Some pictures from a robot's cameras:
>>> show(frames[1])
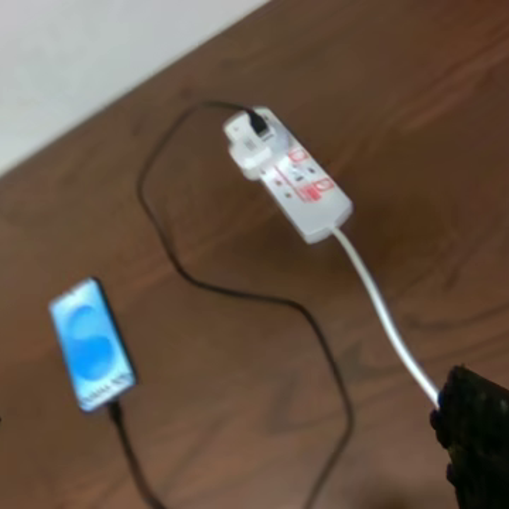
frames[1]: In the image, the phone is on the left.
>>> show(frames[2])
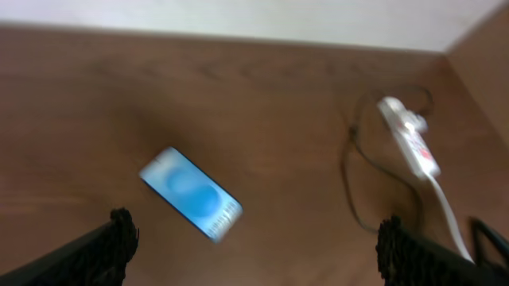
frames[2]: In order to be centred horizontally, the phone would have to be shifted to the right.
